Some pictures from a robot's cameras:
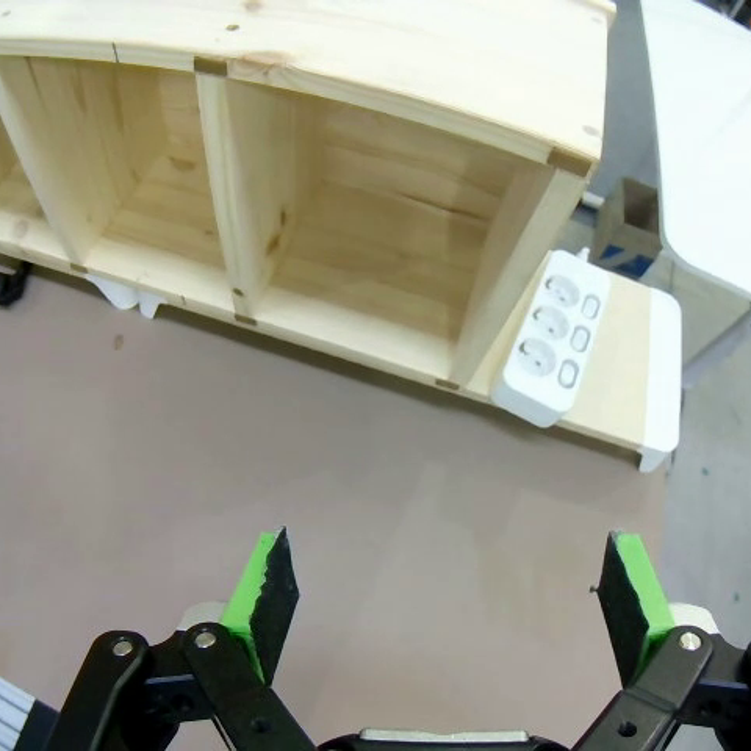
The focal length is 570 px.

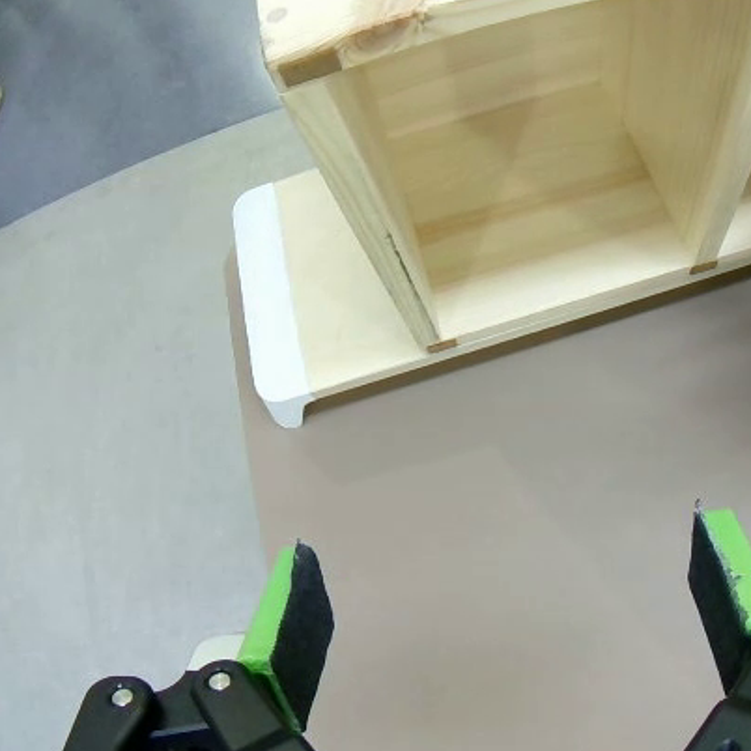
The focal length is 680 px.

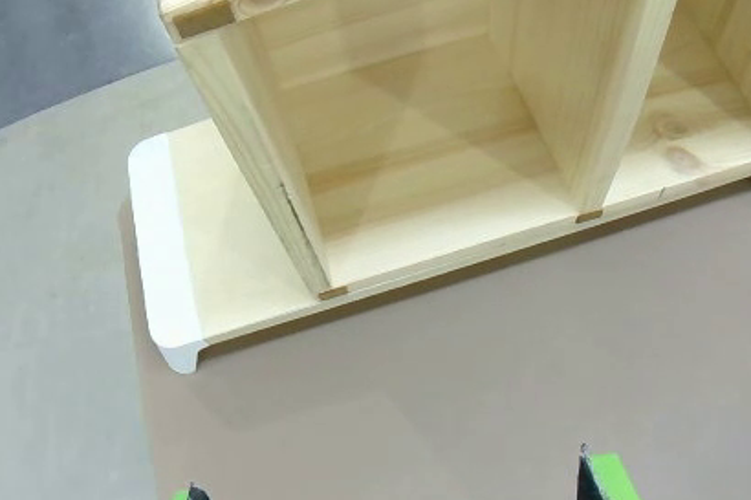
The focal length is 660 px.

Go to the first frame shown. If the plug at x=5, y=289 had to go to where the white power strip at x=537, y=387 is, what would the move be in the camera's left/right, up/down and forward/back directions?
56.2 cm right / 10.8 cm down / 2.0 cm back
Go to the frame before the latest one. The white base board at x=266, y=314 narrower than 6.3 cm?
yes
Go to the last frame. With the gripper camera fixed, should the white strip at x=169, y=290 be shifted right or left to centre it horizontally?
right
